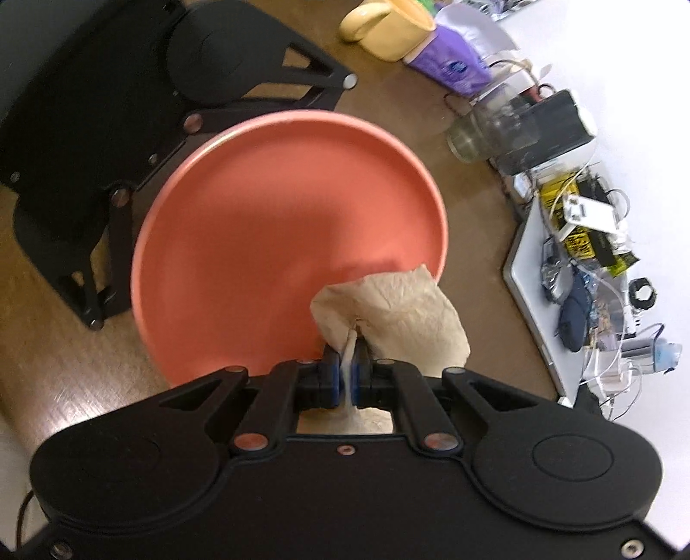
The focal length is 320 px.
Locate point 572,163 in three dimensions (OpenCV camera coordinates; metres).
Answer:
(0.447, -0.222, 0.495)

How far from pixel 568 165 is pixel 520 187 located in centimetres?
14.7

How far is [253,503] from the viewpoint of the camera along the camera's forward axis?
38mm

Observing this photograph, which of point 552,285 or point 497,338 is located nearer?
point 497,338

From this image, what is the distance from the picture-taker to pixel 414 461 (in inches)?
1.95

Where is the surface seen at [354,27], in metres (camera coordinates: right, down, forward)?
(0.010, -0.319, 0.324)

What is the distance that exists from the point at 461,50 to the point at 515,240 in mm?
303

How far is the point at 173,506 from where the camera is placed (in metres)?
0.03

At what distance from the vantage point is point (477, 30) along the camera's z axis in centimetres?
44.3

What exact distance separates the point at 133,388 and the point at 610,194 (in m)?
0.72

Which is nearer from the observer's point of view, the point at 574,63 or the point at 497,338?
the point at 497,338

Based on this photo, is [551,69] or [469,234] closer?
[469,234]

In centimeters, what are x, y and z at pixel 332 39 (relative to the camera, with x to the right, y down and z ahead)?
(-2.0, -33.4, 36.6)

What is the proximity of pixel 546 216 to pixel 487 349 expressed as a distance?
0.31m

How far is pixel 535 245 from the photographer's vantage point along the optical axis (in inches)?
16.14

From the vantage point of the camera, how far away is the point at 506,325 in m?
0.34

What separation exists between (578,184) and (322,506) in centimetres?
65.0

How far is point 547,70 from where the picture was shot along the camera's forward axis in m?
0.43

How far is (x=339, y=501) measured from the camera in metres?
0.04

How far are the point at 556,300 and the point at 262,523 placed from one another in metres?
0.45

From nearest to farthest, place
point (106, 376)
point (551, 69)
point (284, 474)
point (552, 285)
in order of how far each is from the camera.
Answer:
point (284, 474) → point (106, 376) → point (552, 285) → point (551, 69)

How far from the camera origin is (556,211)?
0.49 m

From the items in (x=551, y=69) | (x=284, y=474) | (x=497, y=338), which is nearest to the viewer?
(x=284, y=474)
